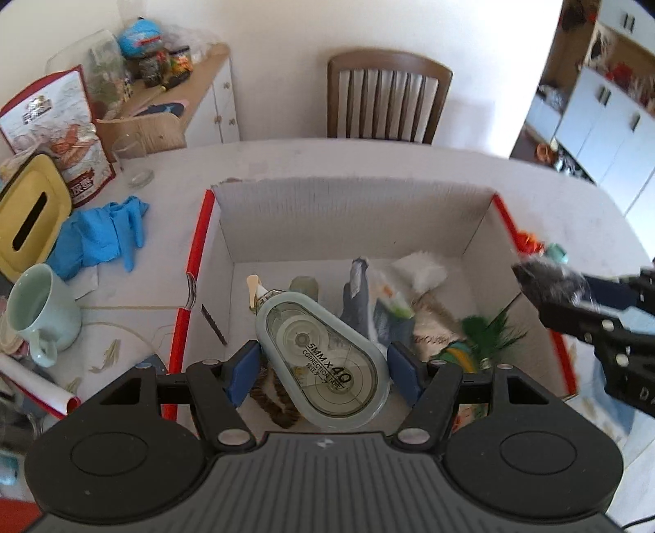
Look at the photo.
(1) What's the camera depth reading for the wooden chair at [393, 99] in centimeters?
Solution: About 98.6 centimeters.
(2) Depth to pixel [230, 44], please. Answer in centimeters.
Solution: About 79.7 centimeters.
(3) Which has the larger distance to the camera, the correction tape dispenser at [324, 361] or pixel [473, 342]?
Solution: Pixel [473, 342].
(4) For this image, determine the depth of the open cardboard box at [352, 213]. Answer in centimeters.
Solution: About 29.3 centimeters.
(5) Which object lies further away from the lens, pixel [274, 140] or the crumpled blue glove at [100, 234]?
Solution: Pixel [274, 140].
